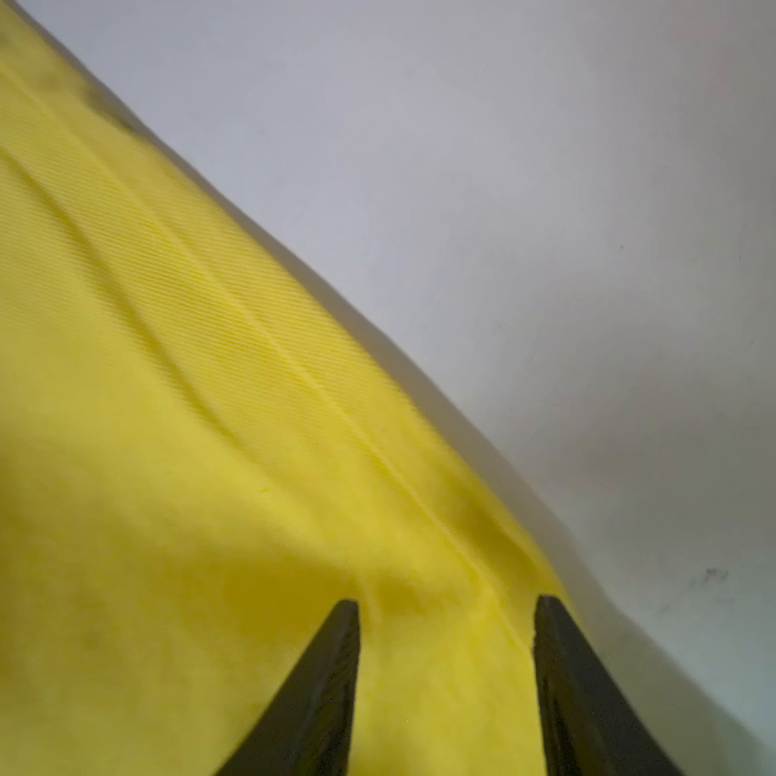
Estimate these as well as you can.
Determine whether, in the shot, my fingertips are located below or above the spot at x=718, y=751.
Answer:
above
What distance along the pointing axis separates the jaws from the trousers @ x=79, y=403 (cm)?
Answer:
4.9
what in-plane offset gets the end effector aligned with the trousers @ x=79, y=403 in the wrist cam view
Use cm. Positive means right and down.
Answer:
(-10.5, -2.5)
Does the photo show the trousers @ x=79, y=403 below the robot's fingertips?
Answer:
no
